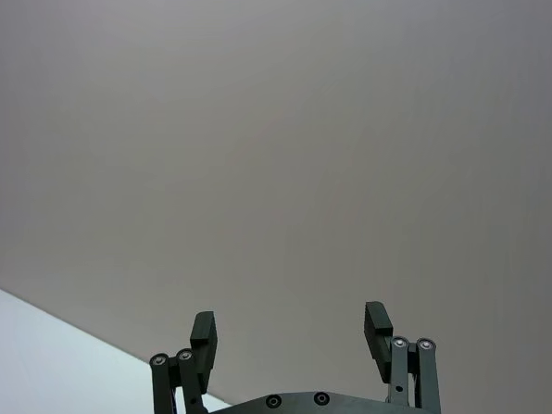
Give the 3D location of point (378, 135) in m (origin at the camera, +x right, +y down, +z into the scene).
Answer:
(0.099, -0.069, 0.352)

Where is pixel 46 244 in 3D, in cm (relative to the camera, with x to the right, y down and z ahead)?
(-40.2, 6.5, 63.9)

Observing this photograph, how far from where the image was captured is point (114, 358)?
0.48m

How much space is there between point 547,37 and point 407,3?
0.377 ft

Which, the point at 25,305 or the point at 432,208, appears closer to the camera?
the point at 432,208

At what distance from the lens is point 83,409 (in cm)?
39.5

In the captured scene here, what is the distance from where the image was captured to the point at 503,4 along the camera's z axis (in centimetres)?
29.0

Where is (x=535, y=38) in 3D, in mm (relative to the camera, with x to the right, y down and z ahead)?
(204, -132, 282)

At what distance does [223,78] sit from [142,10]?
159mm

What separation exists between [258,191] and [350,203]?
0.362 ft

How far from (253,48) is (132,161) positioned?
238 mm

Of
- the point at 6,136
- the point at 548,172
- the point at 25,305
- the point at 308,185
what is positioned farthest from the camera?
the point at 6,136

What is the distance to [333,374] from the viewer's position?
405 millimetres

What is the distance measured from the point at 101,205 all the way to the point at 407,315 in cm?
46.1

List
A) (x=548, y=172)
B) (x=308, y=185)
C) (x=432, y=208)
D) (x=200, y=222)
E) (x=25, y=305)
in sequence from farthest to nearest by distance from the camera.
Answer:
1. (x=25, y=305)
2. (x=200, y=222)
3. (x=308, y=185)
4. (x=432, y=208)
5. (x=548, y=172)

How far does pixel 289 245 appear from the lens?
0.41m

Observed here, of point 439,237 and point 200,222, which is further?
point 200,222

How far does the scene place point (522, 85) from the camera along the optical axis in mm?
290

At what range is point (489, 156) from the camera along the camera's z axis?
1.010 ft

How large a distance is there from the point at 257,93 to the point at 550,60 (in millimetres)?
270

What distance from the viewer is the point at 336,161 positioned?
1.233 feet

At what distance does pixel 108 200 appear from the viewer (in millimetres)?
550

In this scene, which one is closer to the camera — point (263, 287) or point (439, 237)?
point (439, 237)
